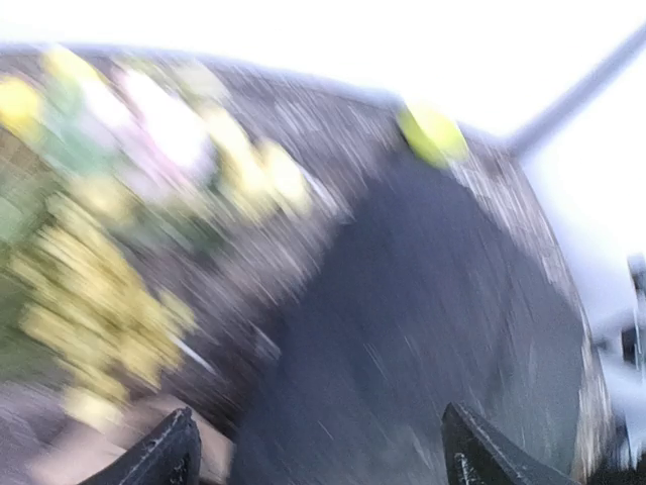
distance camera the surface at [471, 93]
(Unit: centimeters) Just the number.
58.5
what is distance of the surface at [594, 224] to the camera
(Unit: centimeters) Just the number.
62.5
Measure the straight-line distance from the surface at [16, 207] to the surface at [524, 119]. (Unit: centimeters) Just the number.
89.8
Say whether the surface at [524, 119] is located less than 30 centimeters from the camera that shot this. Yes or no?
no
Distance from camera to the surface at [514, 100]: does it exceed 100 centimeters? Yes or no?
no
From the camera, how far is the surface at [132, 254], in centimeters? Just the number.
26.7
